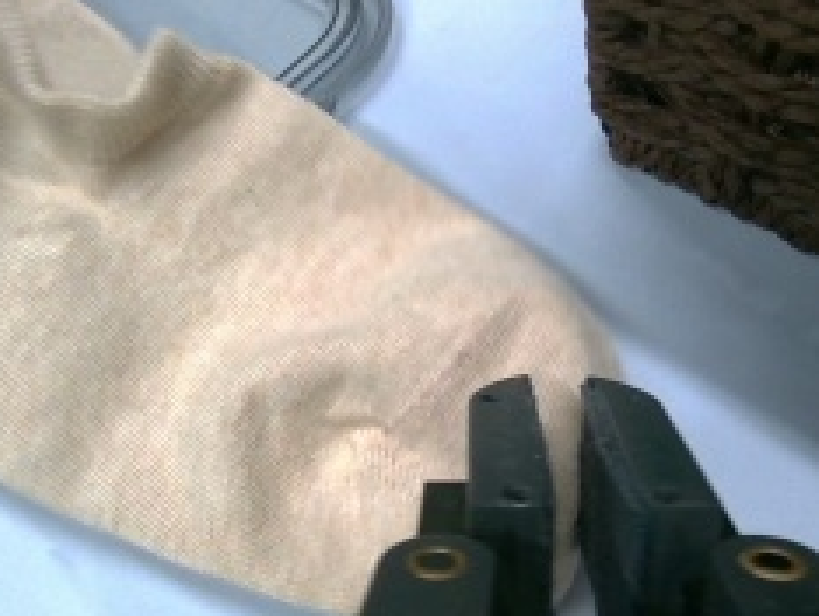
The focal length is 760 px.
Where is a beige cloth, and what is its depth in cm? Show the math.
Pixel: (197, 313)
Edge pixels: (86, 519), (277, 86)
Span in pixels = √((277 − 86)² + (519 − 86)²) = 473 px
True span ≈ 8.1 cm
Depth = focal length × true span ÷ span in pixels = 760 × 8.1 ÷ 473 = 13.0 cm
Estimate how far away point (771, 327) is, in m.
0.13
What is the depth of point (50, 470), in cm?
11.3
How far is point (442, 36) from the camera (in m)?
0.17
